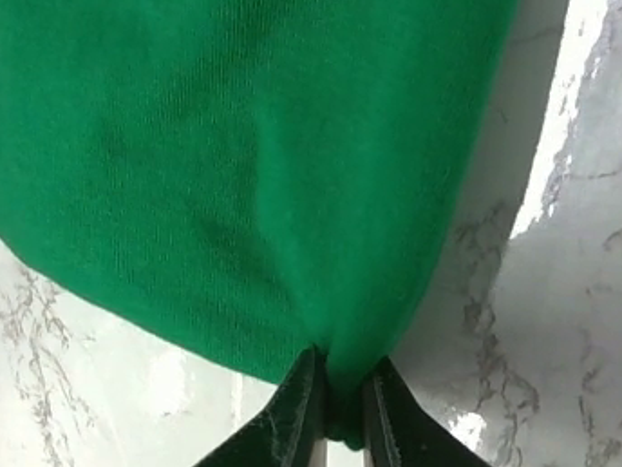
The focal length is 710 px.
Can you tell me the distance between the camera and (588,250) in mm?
112

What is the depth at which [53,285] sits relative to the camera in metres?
0.236

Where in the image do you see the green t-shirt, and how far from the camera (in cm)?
[214,69], 14.6 cm

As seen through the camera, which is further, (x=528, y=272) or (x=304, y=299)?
(x=304, y=299)

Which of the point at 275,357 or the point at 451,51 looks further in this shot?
the point at 275,357

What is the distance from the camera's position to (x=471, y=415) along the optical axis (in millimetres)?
138

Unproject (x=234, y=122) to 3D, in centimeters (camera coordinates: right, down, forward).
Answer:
(-1.6, -2.3, 14.9)

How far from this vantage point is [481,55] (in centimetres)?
11.1

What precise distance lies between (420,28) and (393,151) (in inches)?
0.83

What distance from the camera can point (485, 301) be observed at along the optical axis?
0.419 ft

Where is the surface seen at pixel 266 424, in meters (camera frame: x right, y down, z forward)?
(-0.006, 0.028, 0.103)

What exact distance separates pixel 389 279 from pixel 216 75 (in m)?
0.055

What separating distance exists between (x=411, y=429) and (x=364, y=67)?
0.064 m

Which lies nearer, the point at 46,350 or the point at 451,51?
the point at 451,51

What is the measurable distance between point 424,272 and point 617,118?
0.044 metres

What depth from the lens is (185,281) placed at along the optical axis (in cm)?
16.5

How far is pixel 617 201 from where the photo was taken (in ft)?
0.350

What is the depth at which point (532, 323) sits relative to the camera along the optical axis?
0.123 metres
